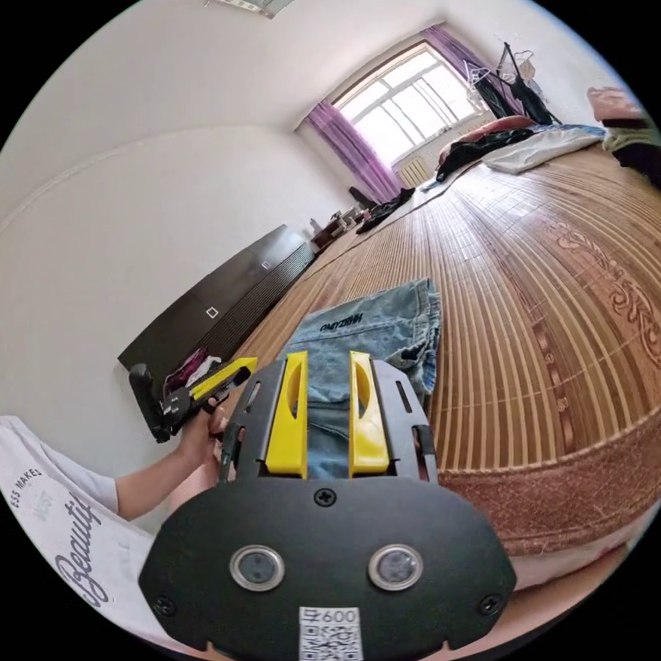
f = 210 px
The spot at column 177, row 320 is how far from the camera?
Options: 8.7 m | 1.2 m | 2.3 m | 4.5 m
2.3 m

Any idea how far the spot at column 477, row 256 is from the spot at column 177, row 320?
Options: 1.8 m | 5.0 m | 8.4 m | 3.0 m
3.0 m

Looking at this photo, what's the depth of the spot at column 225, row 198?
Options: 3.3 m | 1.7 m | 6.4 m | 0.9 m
3.3 m

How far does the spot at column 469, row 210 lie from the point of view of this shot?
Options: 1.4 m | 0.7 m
0.7 m

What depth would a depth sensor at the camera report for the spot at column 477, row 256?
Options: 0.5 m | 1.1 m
0.5 m

